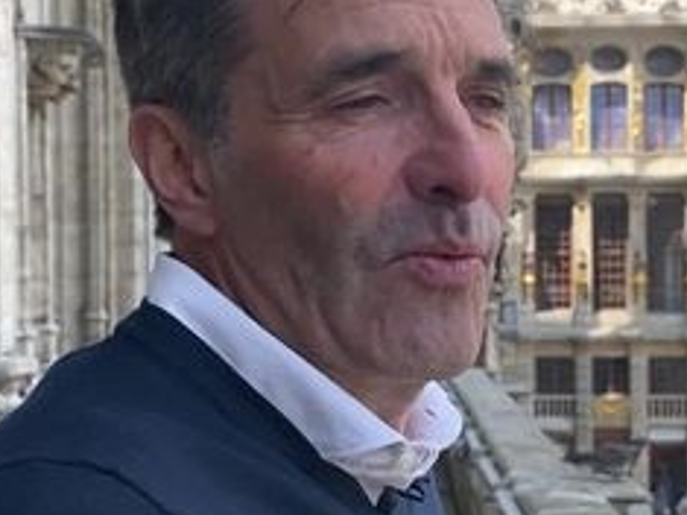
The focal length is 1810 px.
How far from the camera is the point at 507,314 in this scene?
2958cm

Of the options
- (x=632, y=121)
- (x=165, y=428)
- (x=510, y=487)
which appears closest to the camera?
(x=165, y=428)

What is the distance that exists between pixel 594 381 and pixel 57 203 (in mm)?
29889

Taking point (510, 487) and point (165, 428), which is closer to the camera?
point (165, 428)

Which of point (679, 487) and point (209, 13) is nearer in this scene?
point (209, 13)

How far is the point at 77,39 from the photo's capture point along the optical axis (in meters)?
7.34

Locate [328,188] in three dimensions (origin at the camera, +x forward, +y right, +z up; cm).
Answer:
(159, -1, 6)

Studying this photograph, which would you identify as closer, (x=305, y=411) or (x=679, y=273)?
(x=305, y=411)

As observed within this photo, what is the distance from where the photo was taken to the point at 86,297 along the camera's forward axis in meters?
9.19

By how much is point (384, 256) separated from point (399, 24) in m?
0.20

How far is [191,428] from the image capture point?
1.49 metres

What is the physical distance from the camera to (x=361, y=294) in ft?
5.33

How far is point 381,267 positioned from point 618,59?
36403 mm

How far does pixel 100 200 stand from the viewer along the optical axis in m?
9.23

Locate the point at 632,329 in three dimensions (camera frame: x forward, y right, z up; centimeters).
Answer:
(3738, 601, -149)

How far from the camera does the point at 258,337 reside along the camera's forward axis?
159cm

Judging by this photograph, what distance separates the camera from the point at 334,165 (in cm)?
158

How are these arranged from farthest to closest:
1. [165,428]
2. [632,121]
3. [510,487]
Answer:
[632,121] > [510,487] > [165,428]

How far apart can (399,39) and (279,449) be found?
0.37 meters

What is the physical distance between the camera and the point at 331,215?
1599 mm

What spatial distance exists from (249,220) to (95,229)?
764 cm

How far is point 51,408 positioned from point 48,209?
7057 millimetres

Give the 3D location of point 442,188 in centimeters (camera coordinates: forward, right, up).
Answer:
(163, 9, 6)
